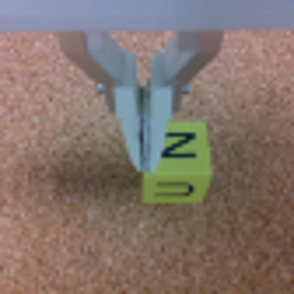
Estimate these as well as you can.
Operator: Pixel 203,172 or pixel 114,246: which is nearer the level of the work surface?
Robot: Pixel 114,246 is lower.
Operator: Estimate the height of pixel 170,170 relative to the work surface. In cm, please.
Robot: It's 3.3 cm up.
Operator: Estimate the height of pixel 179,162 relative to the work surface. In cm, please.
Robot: It's 3.2 cm up.
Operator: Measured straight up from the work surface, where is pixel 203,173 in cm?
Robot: Its height is 3.2 cm.
